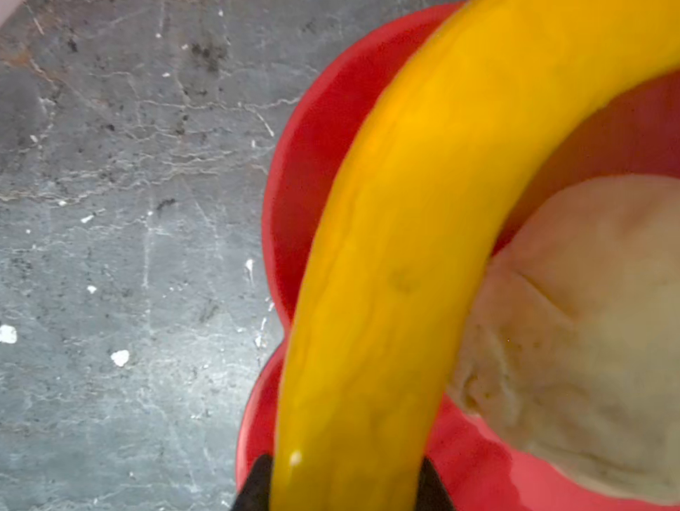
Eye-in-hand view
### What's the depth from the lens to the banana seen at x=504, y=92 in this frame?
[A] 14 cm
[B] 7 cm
[B]

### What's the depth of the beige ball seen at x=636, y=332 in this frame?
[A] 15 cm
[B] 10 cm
[B]

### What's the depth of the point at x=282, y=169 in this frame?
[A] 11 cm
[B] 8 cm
[A]

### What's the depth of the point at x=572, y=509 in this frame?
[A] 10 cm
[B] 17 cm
[B]

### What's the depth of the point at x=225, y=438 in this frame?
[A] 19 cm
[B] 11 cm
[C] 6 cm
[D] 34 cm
[A]

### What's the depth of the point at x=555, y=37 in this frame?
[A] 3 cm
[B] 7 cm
[B]

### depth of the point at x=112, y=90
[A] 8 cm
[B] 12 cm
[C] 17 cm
[C]

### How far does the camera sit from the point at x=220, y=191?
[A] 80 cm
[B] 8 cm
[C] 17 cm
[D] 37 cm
[C]

